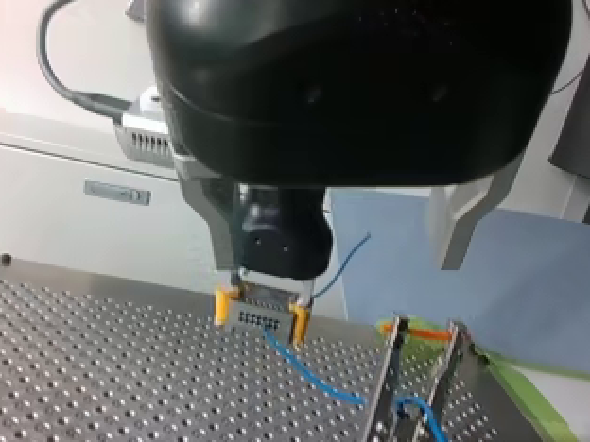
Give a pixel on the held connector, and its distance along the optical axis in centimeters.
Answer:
(261, 320), 36.8 centimeters

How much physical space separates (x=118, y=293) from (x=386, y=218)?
0.576 meters

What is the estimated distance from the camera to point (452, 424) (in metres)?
0.492

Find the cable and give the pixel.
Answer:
(311, 376)

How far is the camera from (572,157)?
1248 mm

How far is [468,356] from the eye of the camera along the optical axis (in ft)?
2.125

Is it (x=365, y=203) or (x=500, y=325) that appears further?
(x=365, y=203)

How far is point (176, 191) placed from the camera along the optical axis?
107.1 centimetres

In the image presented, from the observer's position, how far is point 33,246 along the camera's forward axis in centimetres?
107.8

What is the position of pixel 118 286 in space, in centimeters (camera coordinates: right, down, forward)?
(-18.9, 7.0, 61.1)

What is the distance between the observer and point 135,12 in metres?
1.149

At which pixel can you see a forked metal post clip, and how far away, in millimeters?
(386,382), 235 millimeters

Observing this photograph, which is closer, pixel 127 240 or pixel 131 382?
pixel 131 382

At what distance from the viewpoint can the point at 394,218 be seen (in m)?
1.049

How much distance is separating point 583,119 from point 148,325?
1074 mm

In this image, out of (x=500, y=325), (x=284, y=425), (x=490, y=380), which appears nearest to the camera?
(x=284, y=425)

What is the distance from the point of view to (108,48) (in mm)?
1160

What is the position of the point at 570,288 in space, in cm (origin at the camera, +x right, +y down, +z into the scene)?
(44.1, 10.8, 92.4)

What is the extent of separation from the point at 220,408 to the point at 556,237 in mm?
855

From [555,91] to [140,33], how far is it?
882 mm
